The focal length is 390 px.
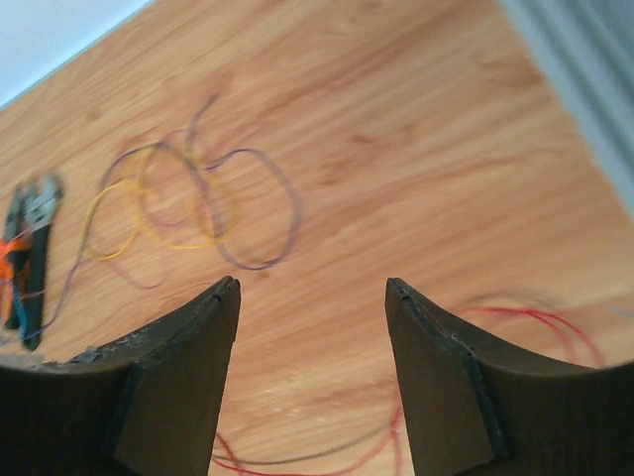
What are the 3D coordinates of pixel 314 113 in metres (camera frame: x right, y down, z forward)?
(0.000, -0.107, 0.339)

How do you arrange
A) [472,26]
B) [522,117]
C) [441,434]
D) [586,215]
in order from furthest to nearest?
1. [472,26]
2. [522,117]
3. [586,215]
4. [441,434]

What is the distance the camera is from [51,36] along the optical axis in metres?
0.45

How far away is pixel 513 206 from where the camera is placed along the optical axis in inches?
10.84

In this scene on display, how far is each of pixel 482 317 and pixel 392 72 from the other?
0.680ft

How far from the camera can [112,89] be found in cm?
42.7

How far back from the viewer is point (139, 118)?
40.8 centimetres

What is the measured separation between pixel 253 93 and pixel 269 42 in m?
0.05

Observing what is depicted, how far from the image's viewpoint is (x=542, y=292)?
26.2 centimetres

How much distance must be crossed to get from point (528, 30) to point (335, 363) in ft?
0.98

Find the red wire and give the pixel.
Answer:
[525,313]

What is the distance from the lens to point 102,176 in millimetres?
413

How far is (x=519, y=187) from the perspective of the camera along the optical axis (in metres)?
0.28

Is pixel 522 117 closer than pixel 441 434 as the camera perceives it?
No

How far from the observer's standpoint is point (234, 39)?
38.1cm

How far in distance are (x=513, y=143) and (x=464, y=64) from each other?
0.247 feet

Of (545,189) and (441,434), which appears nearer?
(441,434)

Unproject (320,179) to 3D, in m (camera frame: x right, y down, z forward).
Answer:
(0.005, -0.047, 0.328)
